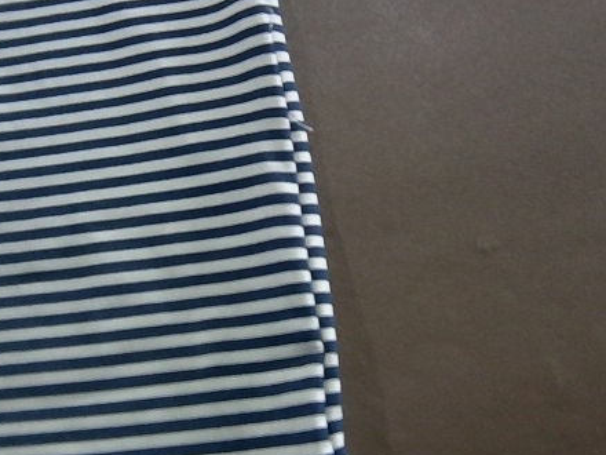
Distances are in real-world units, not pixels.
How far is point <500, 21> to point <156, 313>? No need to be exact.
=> ~130 millimetres
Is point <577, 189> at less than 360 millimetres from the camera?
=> yes
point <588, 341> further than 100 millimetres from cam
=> yes
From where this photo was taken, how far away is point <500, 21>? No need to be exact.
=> ~189 millimetres
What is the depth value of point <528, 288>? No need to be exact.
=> ~171 millimetres
